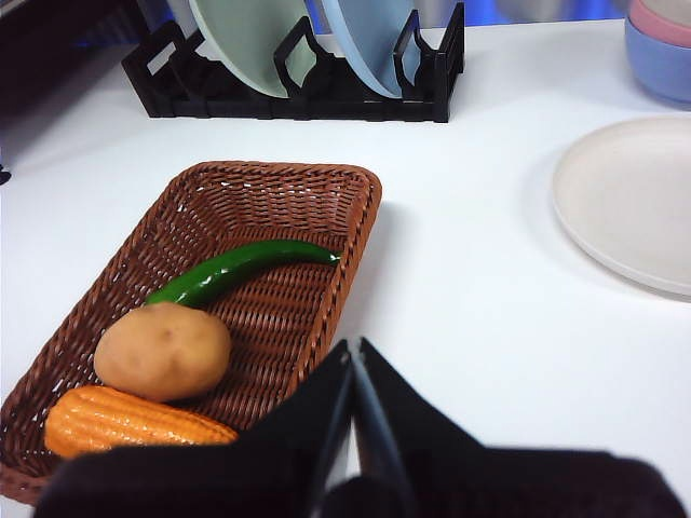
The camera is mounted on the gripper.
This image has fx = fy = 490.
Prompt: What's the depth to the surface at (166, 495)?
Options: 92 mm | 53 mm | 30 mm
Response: 53 mm

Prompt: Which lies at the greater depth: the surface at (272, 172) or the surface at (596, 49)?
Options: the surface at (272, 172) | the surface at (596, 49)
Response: the surface at (596, 49)

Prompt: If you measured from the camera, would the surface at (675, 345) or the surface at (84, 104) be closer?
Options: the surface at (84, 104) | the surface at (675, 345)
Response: the surface at (675, 345)

